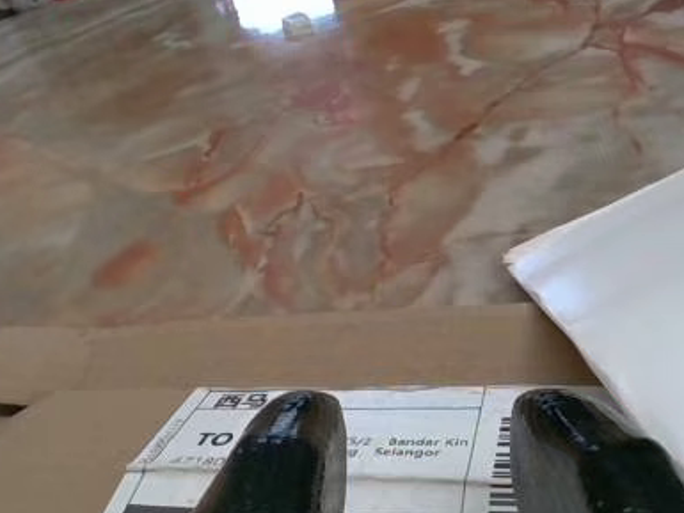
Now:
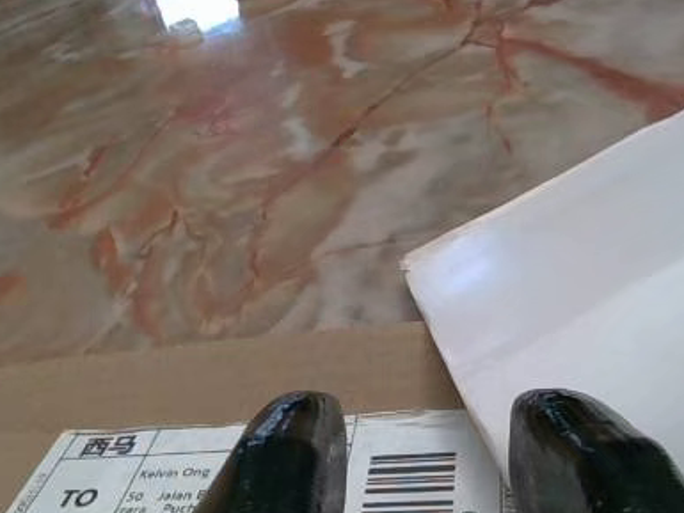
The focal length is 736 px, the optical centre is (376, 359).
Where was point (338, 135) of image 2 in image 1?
[460, 129]
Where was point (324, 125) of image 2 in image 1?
[445, 118]
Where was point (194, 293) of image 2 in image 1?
[326, 270]
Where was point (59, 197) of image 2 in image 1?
[182, 176]
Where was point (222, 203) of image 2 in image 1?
[347, 187]
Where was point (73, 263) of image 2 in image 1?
[202, 237]
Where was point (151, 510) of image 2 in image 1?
hidden
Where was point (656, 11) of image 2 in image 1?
out of view
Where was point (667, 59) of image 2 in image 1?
out of view
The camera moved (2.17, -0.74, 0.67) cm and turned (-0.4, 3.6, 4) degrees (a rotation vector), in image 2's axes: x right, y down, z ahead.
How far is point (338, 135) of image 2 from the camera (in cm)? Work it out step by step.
In image 1: (460, 129)
Lens distortion: small
With the camera's turn undone = (460, 129) rotated by (0.4, -3.6, -4) degrees = (397, 121)
Parallax in x = 397 − 338 = 59 px
Pixels from centre = 397 − 376 = 21 px
Depth = (focal length × move right − pixels from centre × move ahead) ÷ parallax = (736 × 2.17 − 21 × 0.67) ÷ 59 = (1597.12 − 14.07) ÷ 59 = 1583.05 ÷ 59 = 26.8 cm
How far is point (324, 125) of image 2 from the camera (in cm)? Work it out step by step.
In image 1: (445, 118)
Lens distortion: small
With the camera's turn undone = (445, 118) rotated by (0.4, -3.6, -4) degrees = (382, 110)
Parallax in x = 382 − 324 = 58 px
Pixels from centre = 382 − 376 = 6 px
Depth = (focal length × move right − pixels from centre × move ahead) ÷ parallax = (736 × 2.17 − 6 × 0.67) ÷ 58 = (1597.12 − 4.02) ÷ 58 = 1593.1 ÷ 58 = 27.5 cm
